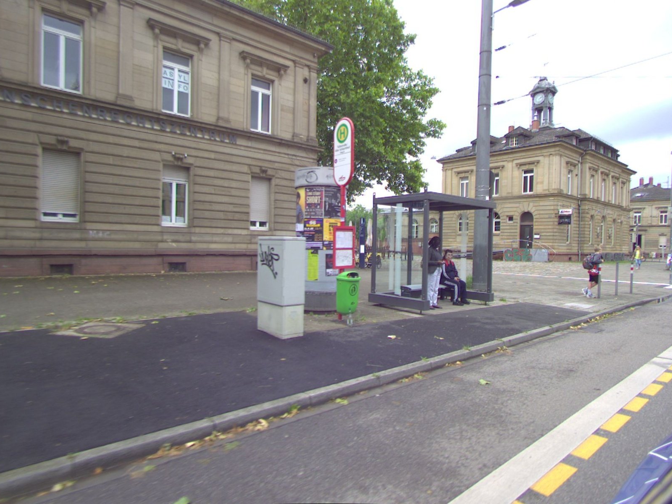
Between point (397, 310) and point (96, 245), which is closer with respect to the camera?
point (397, 310)

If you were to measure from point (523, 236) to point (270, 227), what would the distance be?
2996 centimetres

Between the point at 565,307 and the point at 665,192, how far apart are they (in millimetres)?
78499

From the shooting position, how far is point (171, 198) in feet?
48.6

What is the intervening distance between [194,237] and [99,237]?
9.99 ft

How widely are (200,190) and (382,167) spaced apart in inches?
605

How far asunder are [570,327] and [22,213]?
1427 cm

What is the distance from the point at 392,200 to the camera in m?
9.29

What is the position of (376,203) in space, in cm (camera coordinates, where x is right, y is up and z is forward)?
(93, 109, 965)

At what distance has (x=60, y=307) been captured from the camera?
775cm

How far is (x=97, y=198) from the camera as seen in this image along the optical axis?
1294 centimetres

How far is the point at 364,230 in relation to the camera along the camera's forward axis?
22861mm

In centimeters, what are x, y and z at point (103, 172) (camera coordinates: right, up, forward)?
(-737, 244, 1306)

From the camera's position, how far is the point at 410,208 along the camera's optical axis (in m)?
10.5

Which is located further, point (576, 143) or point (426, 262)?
point (576, 143)

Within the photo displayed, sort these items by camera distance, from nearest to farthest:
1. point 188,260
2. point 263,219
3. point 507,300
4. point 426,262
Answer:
1. point 426,262
2. point 507,300
3. point 188,260
4. point 263,219

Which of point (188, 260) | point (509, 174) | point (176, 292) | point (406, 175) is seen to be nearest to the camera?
point (176, 292)

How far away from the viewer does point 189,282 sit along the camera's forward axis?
1225 centimetres

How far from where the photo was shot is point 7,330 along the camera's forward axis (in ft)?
19.8

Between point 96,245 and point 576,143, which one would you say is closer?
point 96,245

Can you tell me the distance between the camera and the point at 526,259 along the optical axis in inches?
1458

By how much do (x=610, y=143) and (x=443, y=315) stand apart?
147ft

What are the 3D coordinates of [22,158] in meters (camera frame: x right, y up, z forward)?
(-8.95, 2.57, 11.70)
